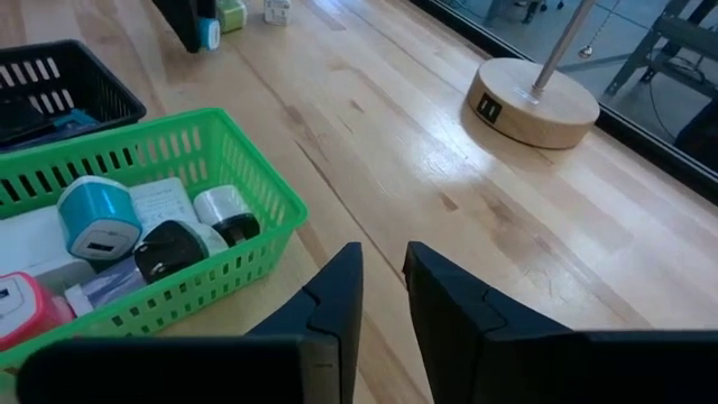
Tapping the pink block located at <22, 309> on its right edge sends it which way, away from the centre or toward the centre of the image?
away from the centre
When the teal block located at <100, 219> is dragged toward the photo's centre, which side of it trails, right or left?
left
From the camera's view, which of the two is not the rightmost: the black block located at <168, 249> or the pink block located at <22, 309>?
the pink block
If the gripper closed right now aiming at the black block located at <168, 249>, on which side of the black block located at <168, 249>, from the camera's view, would the gripper close, left or right?
right
To move the teal block located at <100, 219> off the picture by the shortest route, should it be slid right or left?
left
